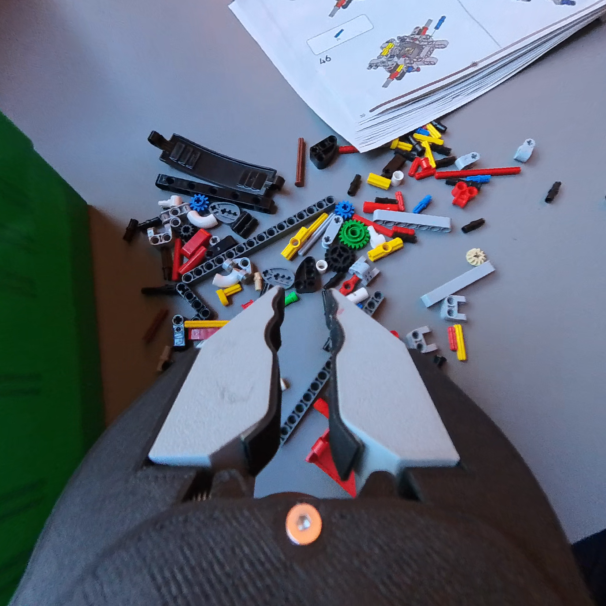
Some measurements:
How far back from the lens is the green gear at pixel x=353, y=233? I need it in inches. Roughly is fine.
8 inches

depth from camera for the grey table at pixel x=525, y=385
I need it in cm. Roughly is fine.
19 centimeters

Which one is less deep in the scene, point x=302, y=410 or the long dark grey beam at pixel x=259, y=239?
Point x=302, y=410

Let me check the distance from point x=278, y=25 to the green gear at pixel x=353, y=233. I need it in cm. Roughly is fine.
20 centimeters

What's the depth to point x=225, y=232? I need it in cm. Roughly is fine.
22 centimeters

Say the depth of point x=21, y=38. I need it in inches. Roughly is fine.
10 inches

